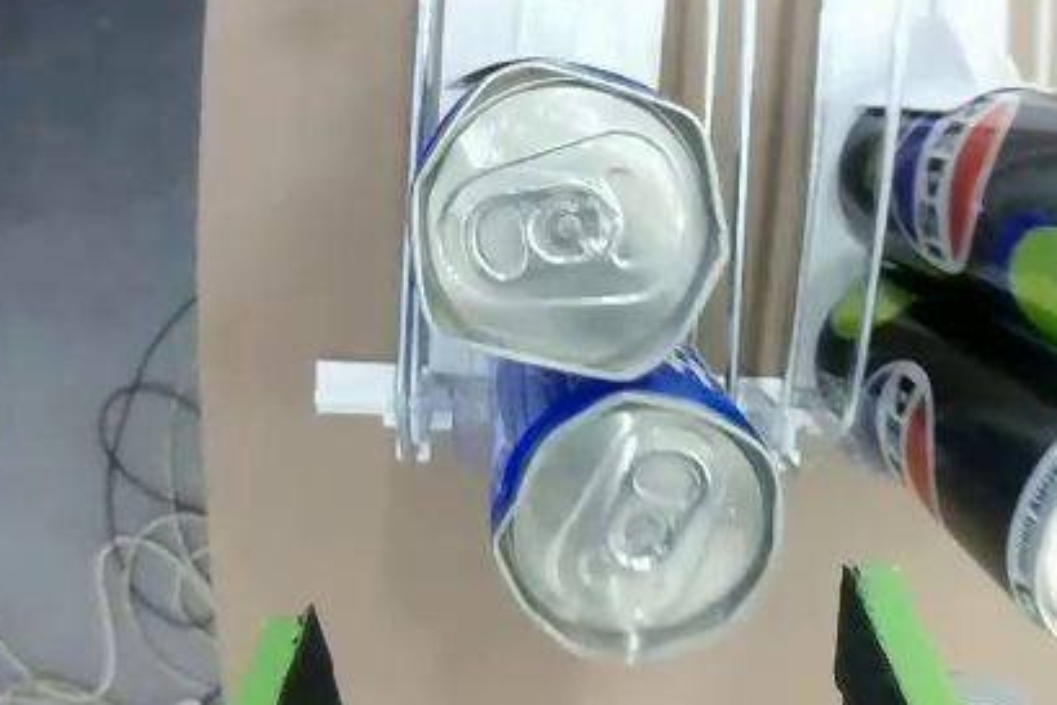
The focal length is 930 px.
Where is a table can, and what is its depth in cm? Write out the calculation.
Position in the image: (567, 200)
Edge pixels: (420, 170), (722, 271)
Apparent size = √((722 − 420)² + (271 − 170)²) = 318 px
Physical size ≈ 4.9 cm
Distance from the camera = focal length × physical size / apparent size = 930 × 4.9 / 318 = 14.3 cm
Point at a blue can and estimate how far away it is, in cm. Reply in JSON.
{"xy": [634, 497], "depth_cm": 15.5}
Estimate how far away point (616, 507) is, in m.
0.155
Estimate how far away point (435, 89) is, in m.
0.272
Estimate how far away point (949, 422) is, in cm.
20.3
